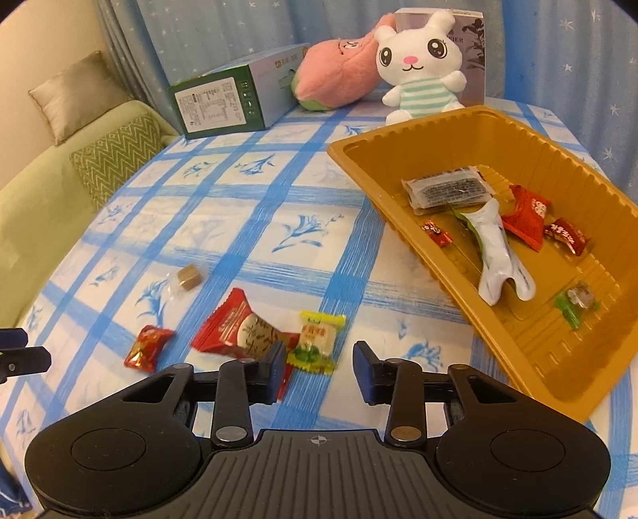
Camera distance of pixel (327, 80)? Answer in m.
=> 0.399
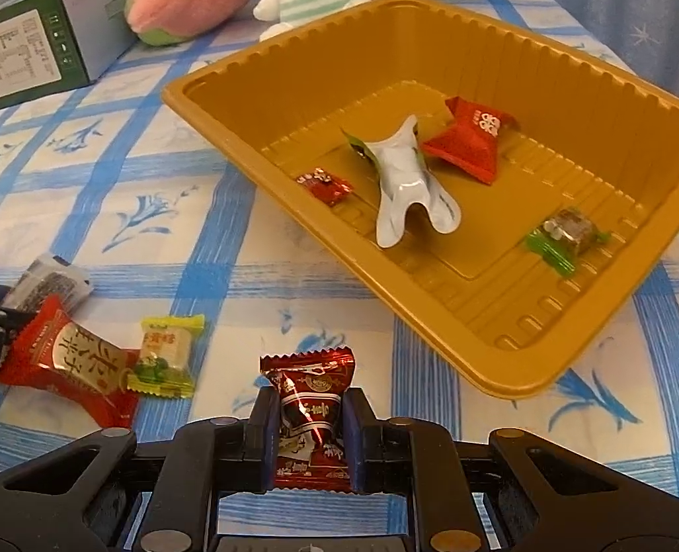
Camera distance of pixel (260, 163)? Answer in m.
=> 0.213
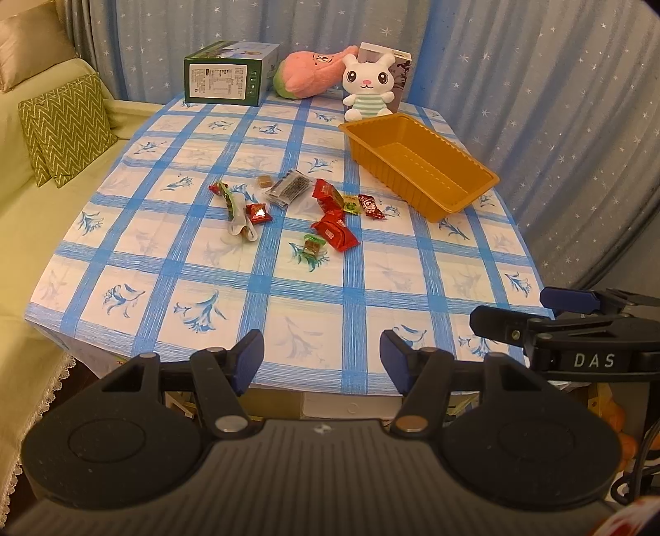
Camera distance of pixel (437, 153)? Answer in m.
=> 0.598
